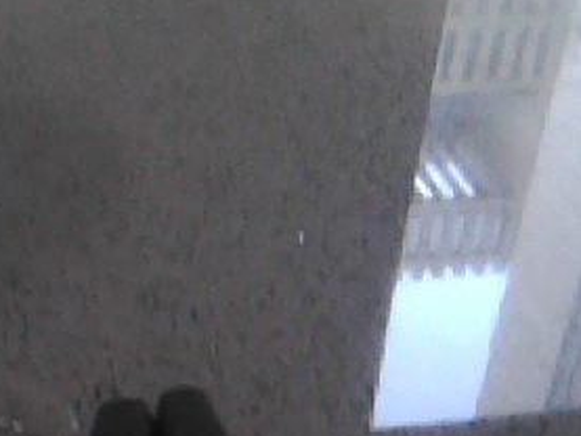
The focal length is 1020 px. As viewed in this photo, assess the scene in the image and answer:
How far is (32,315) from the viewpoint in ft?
0.906

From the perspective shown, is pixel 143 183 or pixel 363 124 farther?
pixel 363 124

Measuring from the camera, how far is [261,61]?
431 mm

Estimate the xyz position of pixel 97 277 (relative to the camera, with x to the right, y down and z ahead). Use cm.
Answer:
(-5.6, 1.7, 29.4)

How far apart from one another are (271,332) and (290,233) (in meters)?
0.050

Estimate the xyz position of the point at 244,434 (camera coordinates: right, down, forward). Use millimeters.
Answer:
(-11, 52, 246)

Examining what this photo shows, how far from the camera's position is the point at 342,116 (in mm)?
394

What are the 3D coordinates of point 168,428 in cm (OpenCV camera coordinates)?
(-1.2, 2.1, 10.3)

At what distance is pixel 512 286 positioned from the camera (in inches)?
12.16

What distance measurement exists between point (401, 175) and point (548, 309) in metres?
0.079

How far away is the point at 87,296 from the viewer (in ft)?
0.937

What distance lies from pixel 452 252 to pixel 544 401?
0.065 meters

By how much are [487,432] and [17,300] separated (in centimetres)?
12.8

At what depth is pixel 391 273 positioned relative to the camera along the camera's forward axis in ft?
1.015

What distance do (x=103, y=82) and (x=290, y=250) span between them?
13.3 cm

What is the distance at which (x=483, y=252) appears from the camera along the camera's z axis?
1.058ft

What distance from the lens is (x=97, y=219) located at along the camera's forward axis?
1.048 ft

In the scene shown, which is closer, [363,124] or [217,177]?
[217,177]

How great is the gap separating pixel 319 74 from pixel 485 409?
0.198 m

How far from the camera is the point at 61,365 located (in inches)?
10.23
